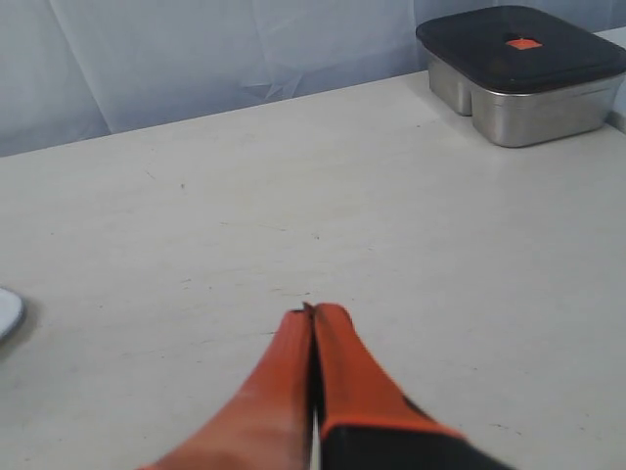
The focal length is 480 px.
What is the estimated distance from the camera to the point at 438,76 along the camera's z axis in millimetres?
591

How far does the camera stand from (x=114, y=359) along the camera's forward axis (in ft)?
1.10

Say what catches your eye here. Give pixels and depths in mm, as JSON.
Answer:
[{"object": "lidded metal box", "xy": [523, 73], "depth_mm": 461}]

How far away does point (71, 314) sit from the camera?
380mm

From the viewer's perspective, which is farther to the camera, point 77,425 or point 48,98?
point 48,98

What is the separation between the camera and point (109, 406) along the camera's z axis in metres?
0.31

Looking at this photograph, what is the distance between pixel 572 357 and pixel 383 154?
0.28m

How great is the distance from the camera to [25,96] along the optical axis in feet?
2.19

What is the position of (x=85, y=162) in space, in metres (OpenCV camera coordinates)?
(-0.278, -0.066, 0.597)

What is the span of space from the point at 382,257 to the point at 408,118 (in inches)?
9.61

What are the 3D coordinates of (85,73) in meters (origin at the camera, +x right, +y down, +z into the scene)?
(-0.308, -0.193, 0.664)

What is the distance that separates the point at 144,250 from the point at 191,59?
13.60 inches

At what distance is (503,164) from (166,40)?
46.3 cm

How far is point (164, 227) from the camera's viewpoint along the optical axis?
1.499 ft

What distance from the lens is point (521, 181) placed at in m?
0.43

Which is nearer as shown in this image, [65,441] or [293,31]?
[65,441]

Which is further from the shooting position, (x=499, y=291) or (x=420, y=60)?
(x=420, y=60)

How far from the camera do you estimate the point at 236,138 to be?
23.34 inches
